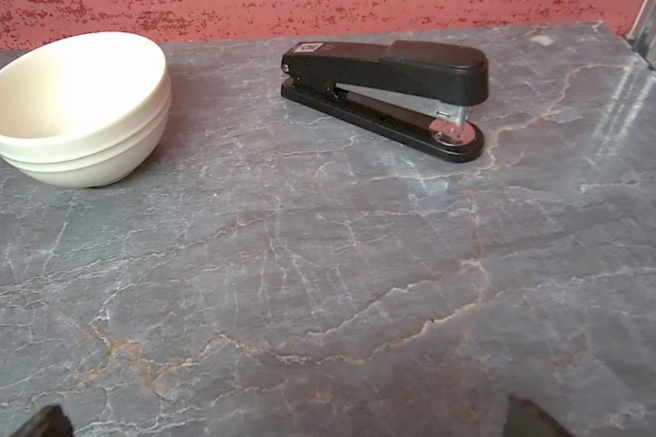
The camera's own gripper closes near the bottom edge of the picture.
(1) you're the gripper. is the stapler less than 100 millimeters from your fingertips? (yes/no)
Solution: no
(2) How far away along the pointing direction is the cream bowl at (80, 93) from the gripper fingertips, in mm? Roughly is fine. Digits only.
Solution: 248
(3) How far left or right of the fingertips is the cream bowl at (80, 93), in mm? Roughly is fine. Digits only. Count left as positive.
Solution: +144
